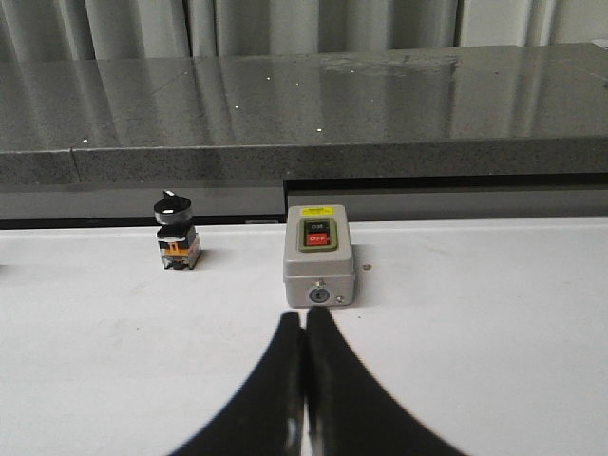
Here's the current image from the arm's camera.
Say whether the point at column 485, row 282 is located less than 20 cm from the camera that shot this. Yes or no? No.
From where the camera sits, does the point at column 584, row 38 lie nearer than the point at column 503, row 190? Yes or no? No.
How far does the camera sit from the point at column 416, row 174? Tell me briefly. Roughly 49.5 cm.
Say the depth of the point at column 178, row 220. Tell me briefly. 43.7 cm, roughly.
Depth of the point at column 228, row 22 from the viewer? Tell me briefly. Roughly 99.8 cm.
